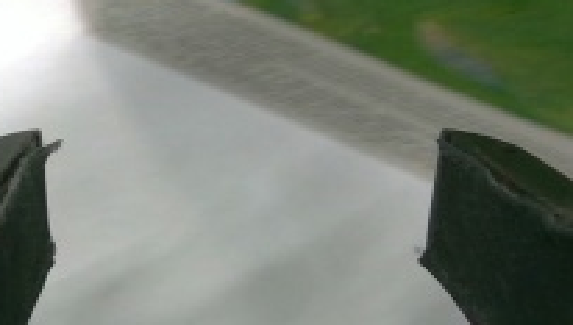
how far away is the spot at (343, 215) from the camera in this shot
Answer in a sentence.
Seen from the camera, the spot at (343, 215) lies at a depth of 147 mm.
How far is the spot at (285, 162) from me, looking through this camera? Answer in a sentence.
Measured from the camera, the spot at (285, 162) is 151 mm away.
how far away is the spot at (204, 215) from the camera in this shot
Answer in a sentence.
The depth of the spot at (204, 215) is 138 mm.
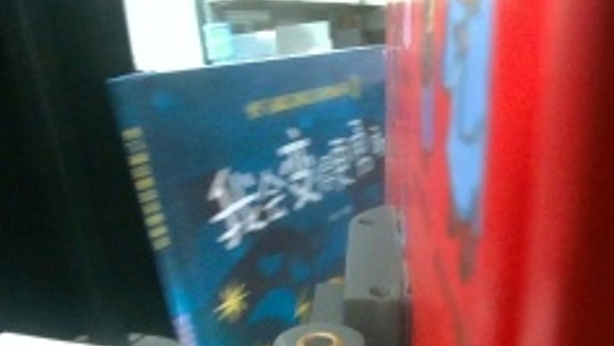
how far away is the spot at (113, 269) from the camera in this shot
Answer in a sentence.
Seen from the camera, the spot at (113, 269) lies at a depth of 1708 mm.
How far is the spot at (79, 128) from me, looking through this camera? Answer in a sentence.
Measured from the camera, the spot at (79, 128) is 1604 mm away.
how far away is the spot at (19, 74) from the camera in this shot
Answer in a sentence.
The depth of the spot at (19, 74) is 1523 mm.
